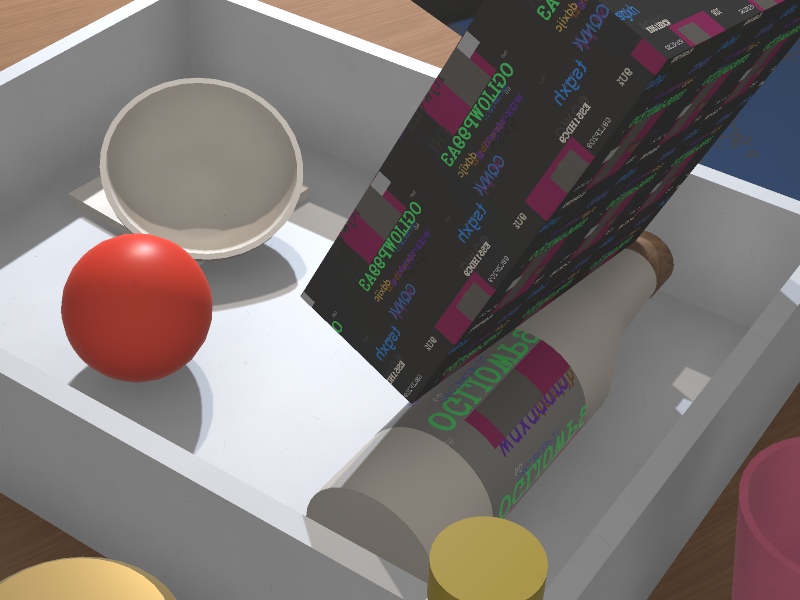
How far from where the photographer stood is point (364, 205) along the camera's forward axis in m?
0.501

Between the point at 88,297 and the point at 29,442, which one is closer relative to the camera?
the point at 29,442

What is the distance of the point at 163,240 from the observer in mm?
634

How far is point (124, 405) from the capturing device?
25.16 inches

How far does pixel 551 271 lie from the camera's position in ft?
1.793

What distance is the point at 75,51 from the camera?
0.747 meters

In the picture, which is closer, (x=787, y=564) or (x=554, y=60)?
(x=554, y=60)

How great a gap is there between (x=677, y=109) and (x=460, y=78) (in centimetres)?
8.6

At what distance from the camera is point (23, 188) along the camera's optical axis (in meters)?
0.754

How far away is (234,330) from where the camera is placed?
0.682 meters

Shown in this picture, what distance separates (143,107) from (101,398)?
16.6cm

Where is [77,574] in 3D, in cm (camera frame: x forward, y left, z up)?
(41.1, 9.3, -7.9)

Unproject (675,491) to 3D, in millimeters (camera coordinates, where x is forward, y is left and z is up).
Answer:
(536, -103, -72)

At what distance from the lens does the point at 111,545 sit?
0.567m

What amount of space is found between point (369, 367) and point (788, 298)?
0.628 feet

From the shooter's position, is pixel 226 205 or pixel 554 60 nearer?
pixel 554 60

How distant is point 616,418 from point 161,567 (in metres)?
0.217
